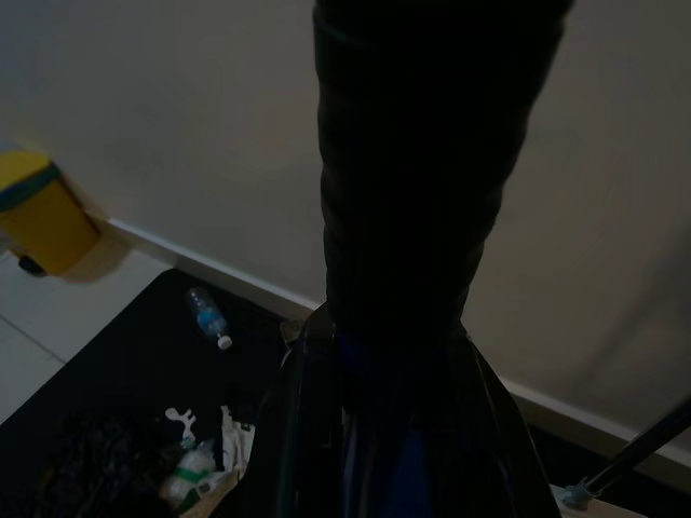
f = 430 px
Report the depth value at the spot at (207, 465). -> Its depth is about 78.6 cm.
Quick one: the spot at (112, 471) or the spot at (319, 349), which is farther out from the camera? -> The farther one is the spot at (112, 471).
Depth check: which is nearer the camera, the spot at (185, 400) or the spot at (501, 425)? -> I'd say the spot at (501, 425).
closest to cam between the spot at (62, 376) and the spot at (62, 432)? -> Looks like the spot at (62, 432).
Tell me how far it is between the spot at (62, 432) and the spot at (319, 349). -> I'd say 94.9 cm.
